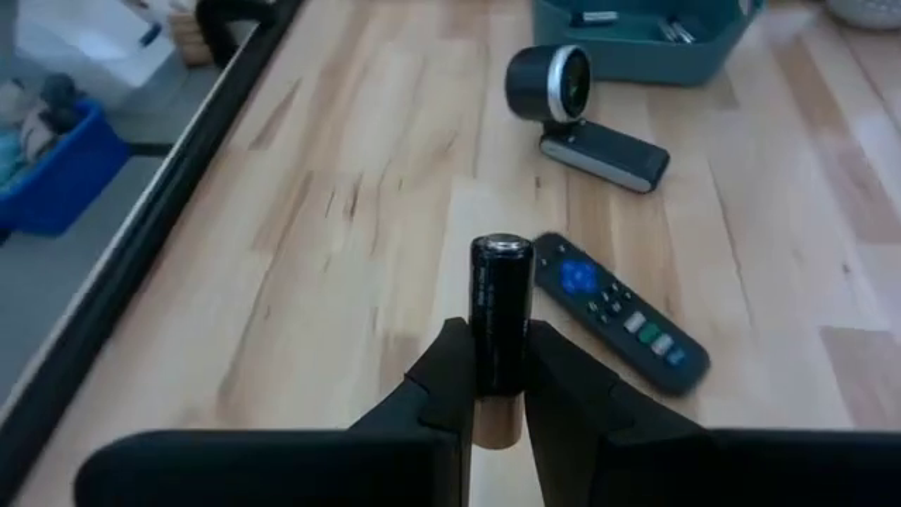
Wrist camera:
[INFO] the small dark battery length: 4 centimetres
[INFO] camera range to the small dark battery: 9 centimetres
